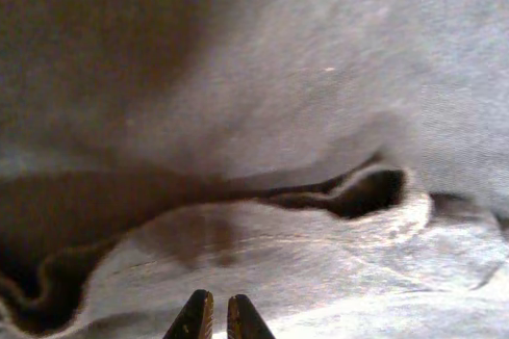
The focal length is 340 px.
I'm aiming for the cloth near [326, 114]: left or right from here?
right
